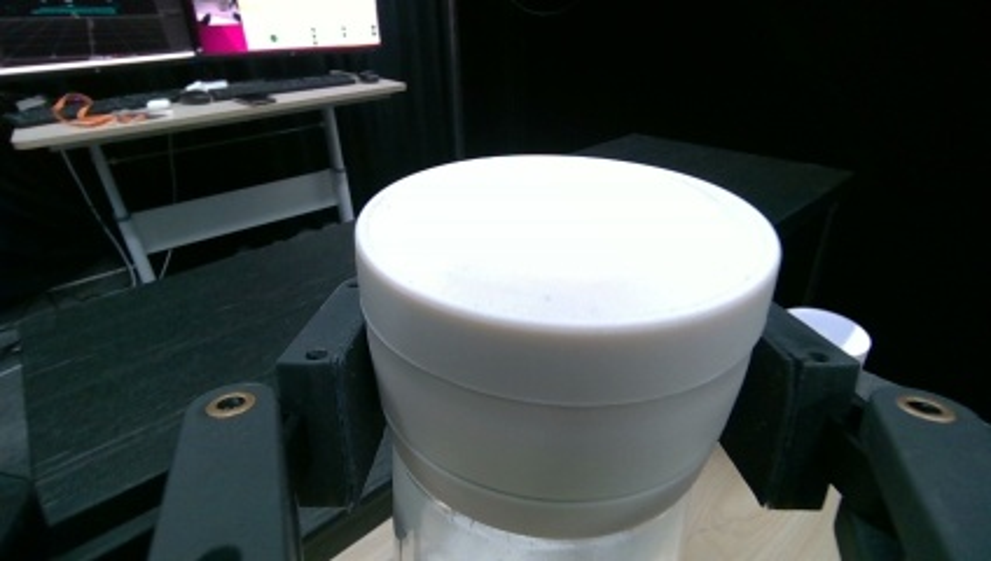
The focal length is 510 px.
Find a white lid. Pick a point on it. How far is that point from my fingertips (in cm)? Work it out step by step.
Where the fingertips would meet: at (538, 315), depth ≈ 11.4 cm
White lid: at (552, 262), depth ≈ 6.6 cm
Ahead = object depth - fingertip depth = 6.6 - 11.4 = -4.8 cm
Right of the fingertips ≈ -0.2 cm
Down from the fingertips ≈ -1.0 cm
Total distance = √(ahead² + right² + down²) = √((-4.8)² + (-0.2)² + (-1.0)²) = 4.9 cm
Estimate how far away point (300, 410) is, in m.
0.073
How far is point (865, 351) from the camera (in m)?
0.336
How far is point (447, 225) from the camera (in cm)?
7.4
